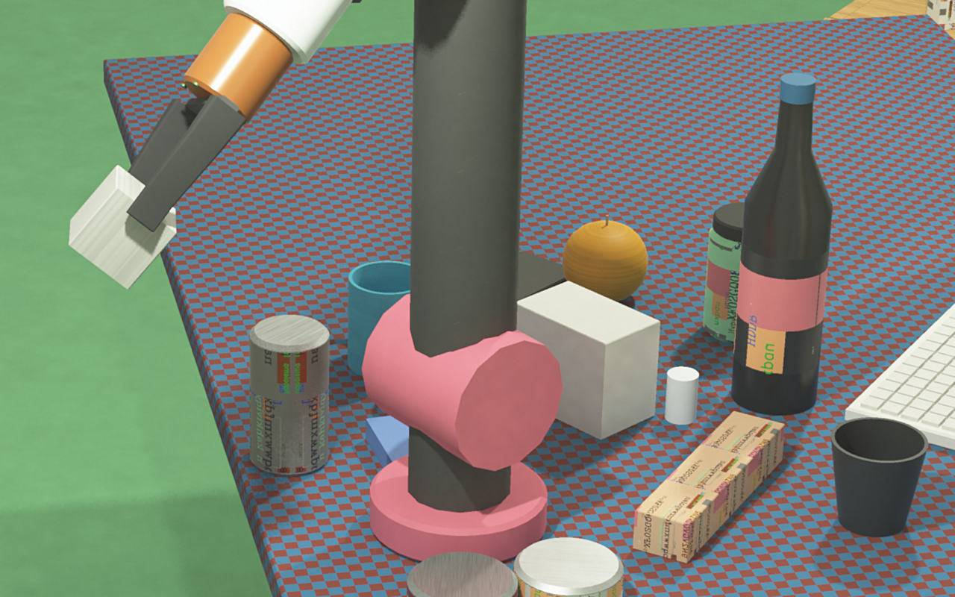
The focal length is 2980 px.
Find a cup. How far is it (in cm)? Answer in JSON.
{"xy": [876, 473], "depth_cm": 239.0}
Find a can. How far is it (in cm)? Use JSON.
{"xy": [568, 569], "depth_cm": 229.6}
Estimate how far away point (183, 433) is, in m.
4.11
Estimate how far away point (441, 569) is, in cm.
229.1
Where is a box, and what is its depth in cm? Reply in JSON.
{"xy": [596, 356], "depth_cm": 253.8}
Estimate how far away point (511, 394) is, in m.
2.32
